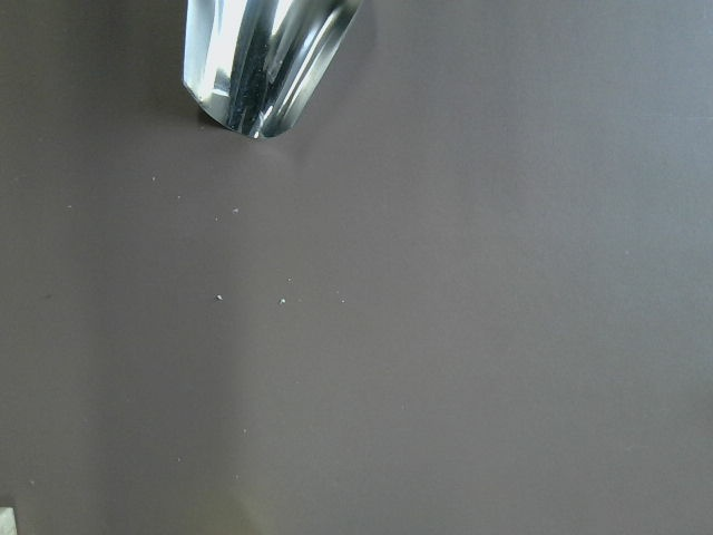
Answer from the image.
pixel x=326, y=54 vs pixel x=237, y=512 farther: pixel x=237, y=512
depth at pixel x=110, y=396 (mm): 328
depth of pixel x=399, y=322 (mm): 330
